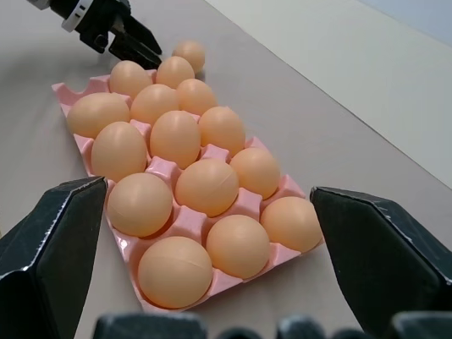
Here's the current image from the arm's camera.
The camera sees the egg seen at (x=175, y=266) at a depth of 18.0 centimetres.
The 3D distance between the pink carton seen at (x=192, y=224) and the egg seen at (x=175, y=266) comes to 3.8 centimetres.
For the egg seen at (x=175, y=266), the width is 4.1 centimetres.
